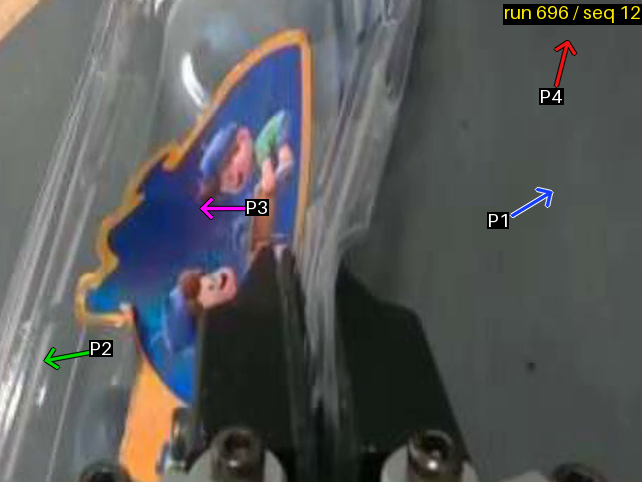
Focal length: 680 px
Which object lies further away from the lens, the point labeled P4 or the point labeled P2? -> Depth comparison of the point labeled P4 and the point labeled P2: the farther is the point labeled P2.
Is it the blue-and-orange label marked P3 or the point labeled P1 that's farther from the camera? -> Between the blue-and-orange label marked P3 and the point labeled P1, the object deeper in the scene is the blue-and-orange label marked P3.
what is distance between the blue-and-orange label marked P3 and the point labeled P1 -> Taking depth into account, the blue-and-orange label marked P3 and the point labeled P1 are 8.0 centimetres apart.
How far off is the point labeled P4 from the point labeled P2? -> As the crow flies, the point labeled P2 to the point labeled P4 is 15.5 centimetres.
